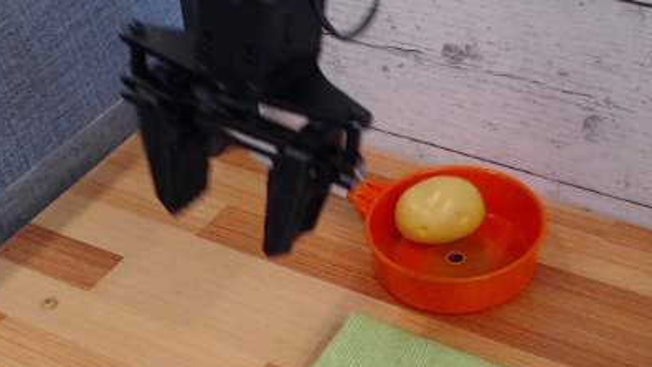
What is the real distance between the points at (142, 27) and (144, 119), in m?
0.035
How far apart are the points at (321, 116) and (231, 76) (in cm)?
3.5
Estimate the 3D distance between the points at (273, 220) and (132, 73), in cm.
7.9
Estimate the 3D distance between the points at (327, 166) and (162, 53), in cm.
7.3
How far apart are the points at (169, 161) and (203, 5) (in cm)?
6.8
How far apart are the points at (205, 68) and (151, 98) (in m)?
0.029
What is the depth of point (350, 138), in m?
0.357
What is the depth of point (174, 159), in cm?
39.0
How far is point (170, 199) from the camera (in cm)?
40.0
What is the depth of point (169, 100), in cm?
37.6
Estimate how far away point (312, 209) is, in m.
0.398
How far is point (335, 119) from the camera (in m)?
0.350
